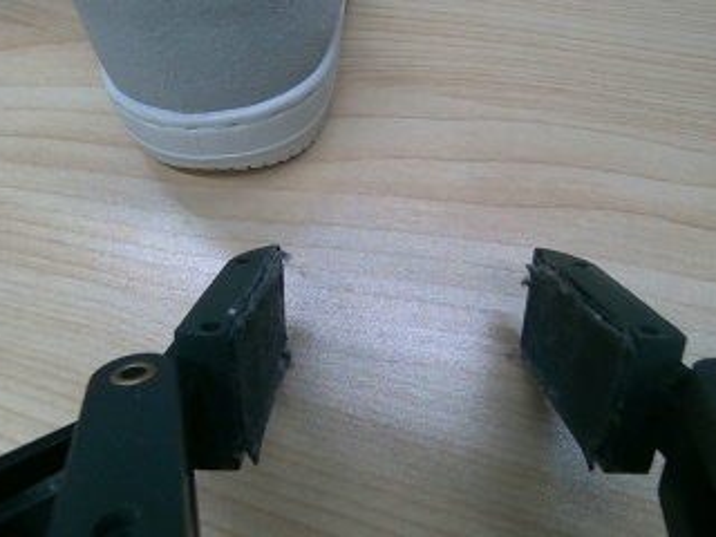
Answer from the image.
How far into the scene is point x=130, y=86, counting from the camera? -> 0.110 metres.
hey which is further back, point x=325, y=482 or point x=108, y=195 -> Point x=108, y=195.
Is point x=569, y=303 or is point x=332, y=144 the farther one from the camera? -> Point x=332, y=144.
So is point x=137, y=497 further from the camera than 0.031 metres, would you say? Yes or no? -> Yes.
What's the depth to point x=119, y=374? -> 0.063 metres.
